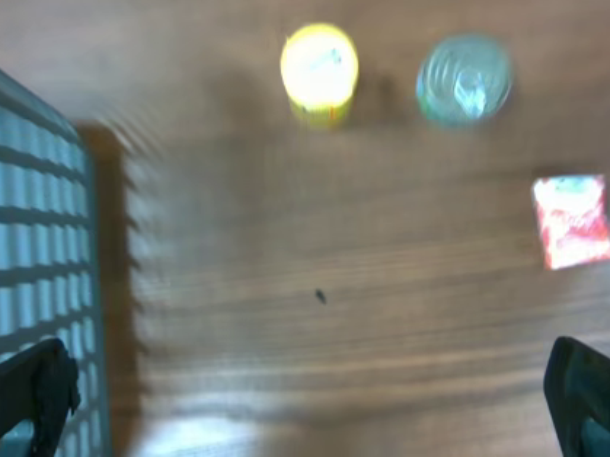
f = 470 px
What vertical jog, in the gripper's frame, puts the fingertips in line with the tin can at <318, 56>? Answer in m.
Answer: Up 0.012 metres.
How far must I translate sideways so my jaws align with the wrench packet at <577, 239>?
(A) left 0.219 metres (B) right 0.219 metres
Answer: (B)
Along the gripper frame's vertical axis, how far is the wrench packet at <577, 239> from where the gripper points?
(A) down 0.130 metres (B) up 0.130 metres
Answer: (A)
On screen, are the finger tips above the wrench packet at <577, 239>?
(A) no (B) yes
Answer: (A)
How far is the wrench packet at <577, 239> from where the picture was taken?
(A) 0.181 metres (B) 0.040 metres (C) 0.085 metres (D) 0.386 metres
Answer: (D)
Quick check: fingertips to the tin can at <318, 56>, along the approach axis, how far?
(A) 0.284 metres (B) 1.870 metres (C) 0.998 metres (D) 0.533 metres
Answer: (A)
